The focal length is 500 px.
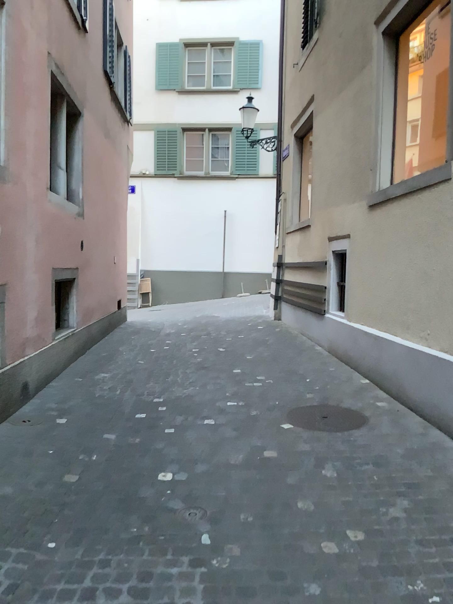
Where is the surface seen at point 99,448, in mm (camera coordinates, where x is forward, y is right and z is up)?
(3631, -916, -1107)

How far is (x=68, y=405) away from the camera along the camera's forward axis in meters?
4.53

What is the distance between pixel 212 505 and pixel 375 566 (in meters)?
0.94

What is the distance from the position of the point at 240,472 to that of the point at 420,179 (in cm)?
300

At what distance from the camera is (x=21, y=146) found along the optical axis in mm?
4277

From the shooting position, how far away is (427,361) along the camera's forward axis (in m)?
4.33

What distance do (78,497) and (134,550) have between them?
647 millimetres

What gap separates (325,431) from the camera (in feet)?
12.9

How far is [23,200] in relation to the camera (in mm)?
4277

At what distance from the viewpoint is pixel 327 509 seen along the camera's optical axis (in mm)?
2781

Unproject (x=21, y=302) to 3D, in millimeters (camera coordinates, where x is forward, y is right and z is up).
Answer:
(4293, -1749, -57)

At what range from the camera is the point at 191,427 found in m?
4.11

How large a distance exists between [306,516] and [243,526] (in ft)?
1.18

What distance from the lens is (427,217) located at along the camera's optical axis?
4.44 meters

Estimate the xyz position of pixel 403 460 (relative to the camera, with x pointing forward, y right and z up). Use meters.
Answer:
(3.40, 1.20, -1.12)

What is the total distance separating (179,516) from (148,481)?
18.8 inches

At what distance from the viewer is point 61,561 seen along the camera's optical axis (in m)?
2.31

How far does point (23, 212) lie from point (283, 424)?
283 cm
